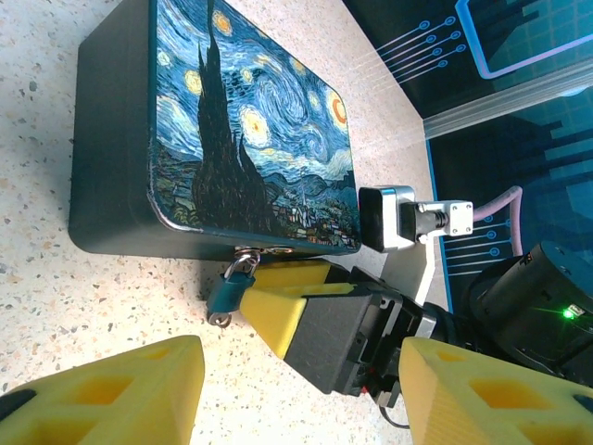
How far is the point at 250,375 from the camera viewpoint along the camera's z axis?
0.252m

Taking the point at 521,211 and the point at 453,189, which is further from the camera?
the point at 453,189

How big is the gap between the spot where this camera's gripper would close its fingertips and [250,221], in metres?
0.090

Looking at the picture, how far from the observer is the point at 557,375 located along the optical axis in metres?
0.199

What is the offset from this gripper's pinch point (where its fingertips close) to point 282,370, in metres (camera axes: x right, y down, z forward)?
(-0.012, 0.081, 0.186)

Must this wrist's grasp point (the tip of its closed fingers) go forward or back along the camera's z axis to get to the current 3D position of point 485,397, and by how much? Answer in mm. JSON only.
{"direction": "back", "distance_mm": 24}

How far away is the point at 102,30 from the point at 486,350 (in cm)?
27.9

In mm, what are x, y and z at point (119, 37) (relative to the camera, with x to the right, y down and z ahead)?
(-83, -86, 166)

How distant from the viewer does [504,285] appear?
8.48 inches

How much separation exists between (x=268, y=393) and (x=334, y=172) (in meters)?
0.166

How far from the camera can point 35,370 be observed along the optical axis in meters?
0.153

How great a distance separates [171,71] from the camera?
15.1 cm

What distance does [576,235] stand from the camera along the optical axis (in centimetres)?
66.8

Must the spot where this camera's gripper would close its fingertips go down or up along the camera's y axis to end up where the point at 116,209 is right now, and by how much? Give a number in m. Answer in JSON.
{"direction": "up", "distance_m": 0.040}

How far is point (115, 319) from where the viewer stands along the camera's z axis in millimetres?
185

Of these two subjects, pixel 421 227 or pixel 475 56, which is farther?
pixel 475 56

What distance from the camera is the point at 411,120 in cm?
76.7

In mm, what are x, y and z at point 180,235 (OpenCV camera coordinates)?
(-47, 6, 146)

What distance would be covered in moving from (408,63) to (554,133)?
339 mm

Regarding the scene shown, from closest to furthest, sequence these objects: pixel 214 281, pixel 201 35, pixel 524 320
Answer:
pixel 201 35 < pixel 524 320 < pixel 214 281

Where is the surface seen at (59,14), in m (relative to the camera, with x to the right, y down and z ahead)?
(-0.129, -0.113, 0.194)

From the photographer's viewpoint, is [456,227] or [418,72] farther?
[418,72]

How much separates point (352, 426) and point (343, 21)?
1.802 ft

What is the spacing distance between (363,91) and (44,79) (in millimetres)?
465

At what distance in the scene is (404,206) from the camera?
220 mm

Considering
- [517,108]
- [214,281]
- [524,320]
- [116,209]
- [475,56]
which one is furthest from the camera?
[517,108]

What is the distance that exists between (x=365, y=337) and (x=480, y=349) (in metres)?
0.078
